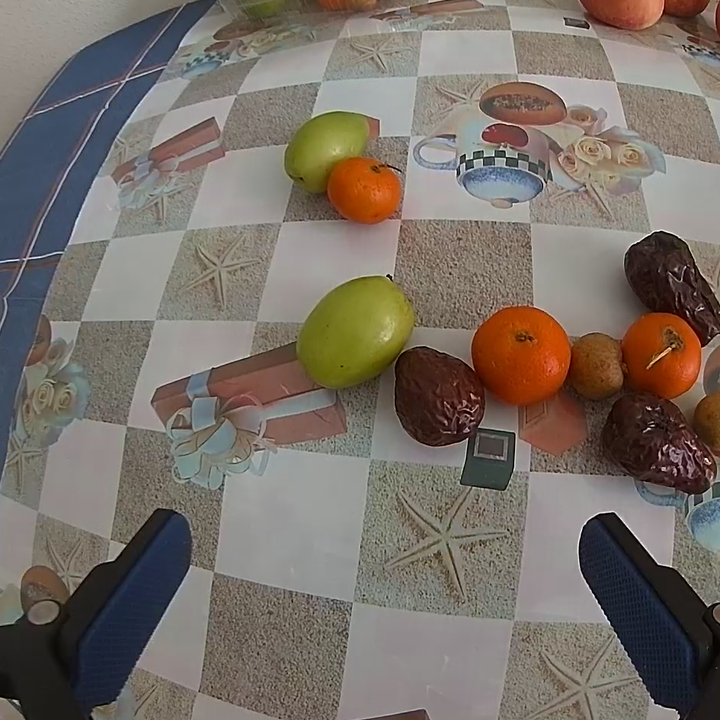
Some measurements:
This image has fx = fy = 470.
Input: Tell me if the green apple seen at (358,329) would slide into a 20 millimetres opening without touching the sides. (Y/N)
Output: N.
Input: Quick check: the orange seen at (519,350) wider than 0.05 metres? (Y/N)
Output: N.
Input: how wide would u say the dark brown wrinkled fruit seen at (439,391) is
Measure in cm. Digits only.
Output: 3
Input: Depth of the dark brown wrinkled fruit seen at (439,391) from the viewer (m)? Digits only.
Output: 0.16
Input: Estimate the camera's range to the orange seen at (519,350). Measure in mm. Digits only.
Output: 164
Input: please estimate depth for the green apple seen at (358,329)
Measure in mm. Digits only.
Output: 175
